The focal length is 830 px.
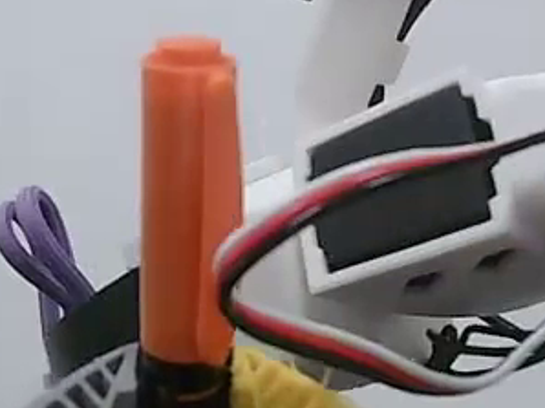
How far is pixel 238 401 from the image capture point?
123mm

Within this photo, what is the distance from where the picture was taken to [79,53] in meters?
1.041

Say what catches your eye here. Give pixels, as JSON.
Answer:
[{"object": "marker", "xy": [191, 247]}]

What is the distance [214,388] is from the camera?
0.120 meters

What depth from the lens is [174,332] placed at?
117mm

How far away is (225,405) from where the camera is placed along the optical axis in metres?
0.123
